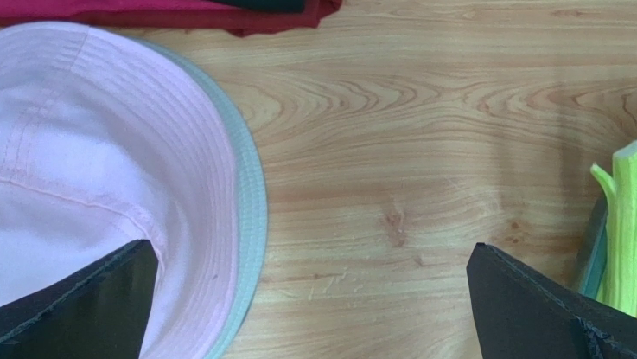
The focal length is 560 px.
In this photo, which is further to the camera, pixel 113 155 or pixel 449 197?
pixel 449 197

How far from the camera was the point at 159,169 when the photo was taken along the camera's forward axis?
292 mm

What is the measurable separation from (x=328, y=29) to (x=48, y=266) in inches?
10.53

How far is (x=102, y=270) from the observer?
4.58 inches

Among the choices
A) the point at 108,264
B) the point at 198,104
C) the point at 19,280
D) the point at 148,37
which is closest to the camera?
the point at 108,264

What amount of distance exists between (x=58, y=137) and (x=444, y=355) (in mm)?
304

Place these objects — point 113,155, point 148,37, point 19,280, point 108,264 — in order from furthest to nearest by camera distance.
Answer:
point 148,37 > point 113,155 > point 19,280 > point 108,264

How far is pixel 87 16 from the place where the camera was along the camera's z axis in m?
0.39

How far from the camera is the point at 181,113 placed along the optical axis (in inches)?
13.27

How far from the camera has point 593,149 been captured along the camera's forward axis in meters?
0.43

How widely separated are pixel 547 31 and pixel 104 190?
352 millimetres

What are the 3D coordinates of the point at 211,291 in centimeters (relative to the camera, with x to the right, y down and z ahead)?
(-7.0, 7.3, 36.2)

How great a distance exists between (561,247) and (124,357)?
37.9cm

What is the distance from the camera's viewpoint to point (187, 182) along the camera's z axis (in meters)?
0.32

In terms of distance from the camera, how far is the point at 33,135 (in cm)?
25.8

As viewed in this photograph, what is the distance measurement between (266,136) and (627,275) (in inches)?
10.01

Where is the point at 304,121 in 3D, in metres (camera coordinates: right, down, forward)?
(-0.011, -0.043, 0.418)

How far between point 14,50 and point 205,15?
0.424 feet

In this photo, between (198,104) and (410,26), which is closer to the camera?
(198,104)

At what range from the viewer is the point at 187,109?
1.116 ft

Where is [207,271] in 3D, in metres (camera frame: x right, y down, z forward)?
(-0.070, 0.057, 0.350)

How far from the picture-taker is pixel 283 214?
412mm
